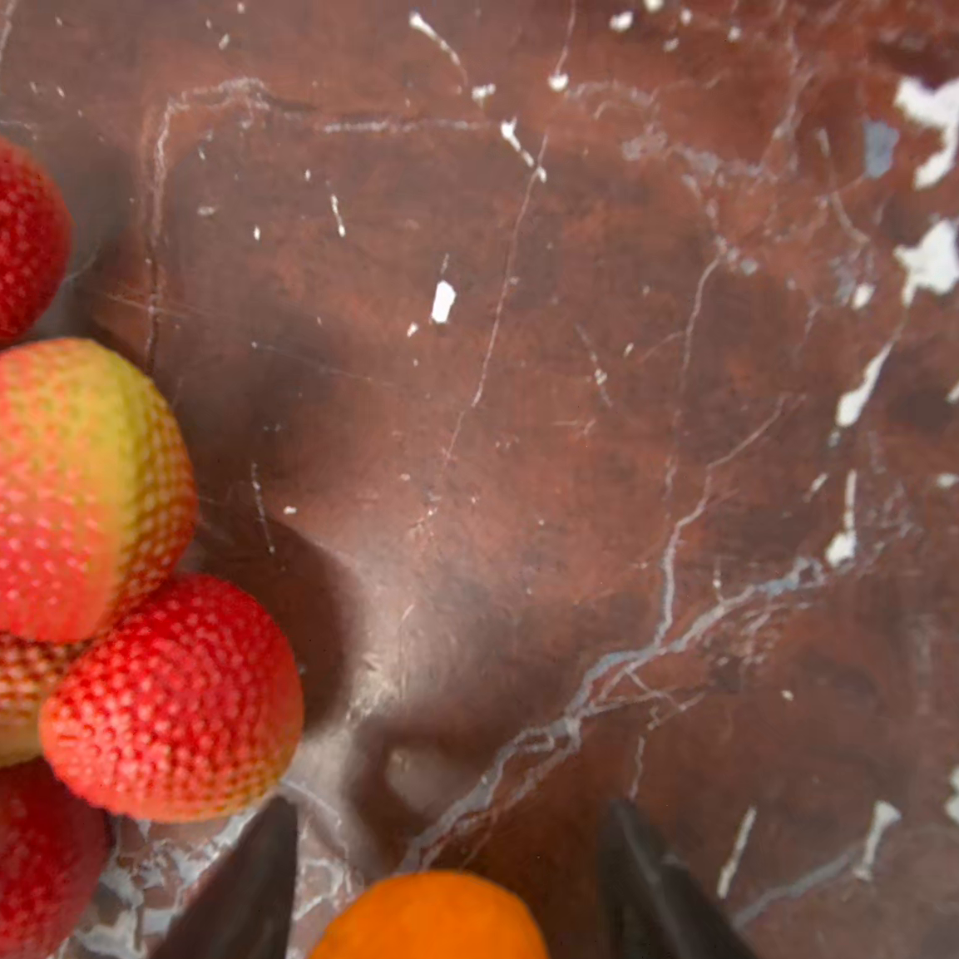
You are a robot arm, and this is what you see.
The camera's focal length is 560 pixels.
<question>How distant is the small orange from the gripper fingertips? Reply in plain English.</question>
<answer>My estimate: 15 mm.</answer>
